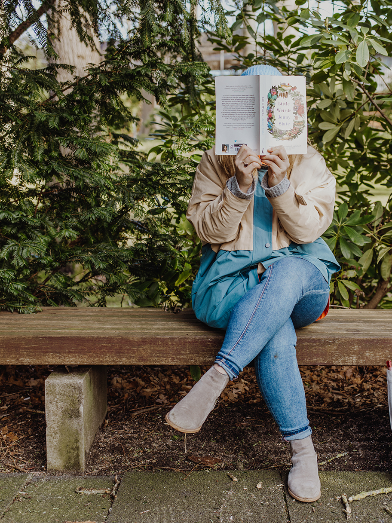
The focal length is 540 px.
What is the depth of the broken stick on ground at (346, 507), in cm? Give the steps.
Edges: (343, 493), (350, 517)
Real size: about 8.6 cm
Apparent size = sqrt((350 - 343)^2 + (517 - 493)^2) = 25 px
Distance = focal length * real size / apparent size = 540 * 8.6 / 25 = 185.8 cm
